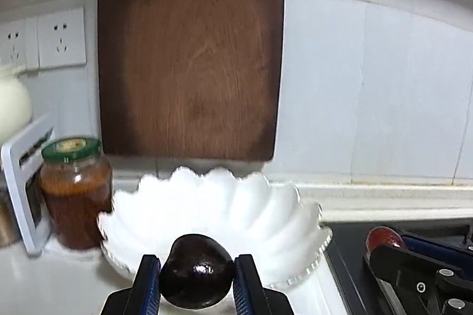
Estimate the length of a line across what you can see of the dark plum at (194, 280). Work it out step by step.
True size ≈ 2.8 cm
Endpoints: (182, 308), (213, 240)
Apparent size = √((213 − 182)² + (308 − 240)²) = 75 px
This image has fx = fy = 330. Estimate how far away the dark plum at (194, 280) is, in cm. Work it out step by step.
Distance = focal length × true size / apparent size = 330 × 2.8 / 75 = 12.3 cm
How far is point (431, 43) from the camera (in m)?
0.422
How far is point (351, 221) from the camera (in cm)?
49.8
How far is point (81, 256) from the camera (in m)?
0.425
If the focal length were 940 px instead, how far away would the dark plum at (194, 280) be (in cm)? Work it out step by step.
Distance = focal length × true size / apparent size = 940 × 2.8 / 75 = 35.1 cm
